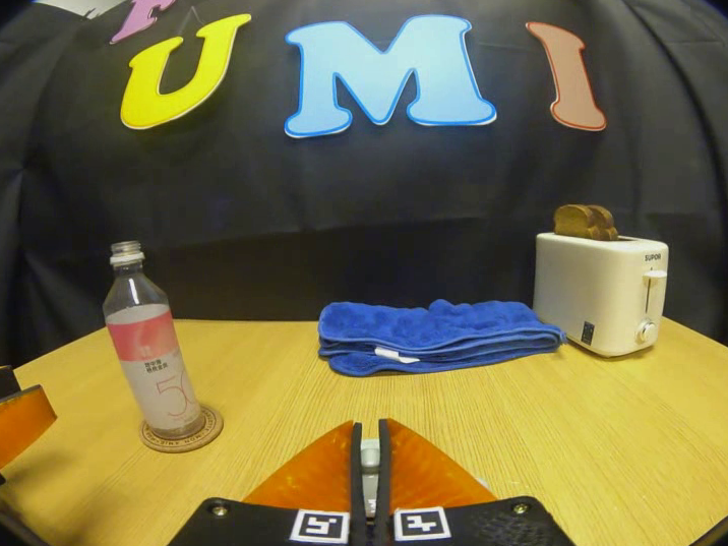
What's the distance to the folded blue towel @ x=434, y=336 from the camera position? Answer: 42.1 cm
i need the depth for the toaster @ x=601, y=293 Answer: 33.2 cm
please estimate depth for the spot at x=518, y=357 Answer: 38.4 cm
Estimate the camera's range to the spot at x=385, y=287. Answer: 57.8 cm
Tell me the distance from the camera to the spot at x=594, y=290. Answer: 34.6 cm
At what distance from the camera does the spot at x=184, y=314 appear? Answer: 62.4 cm
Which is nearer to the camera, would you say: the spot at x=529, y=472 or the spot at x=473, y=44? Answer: the spot at x=529, y=472
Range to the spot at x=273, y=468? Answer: 20.5 cm
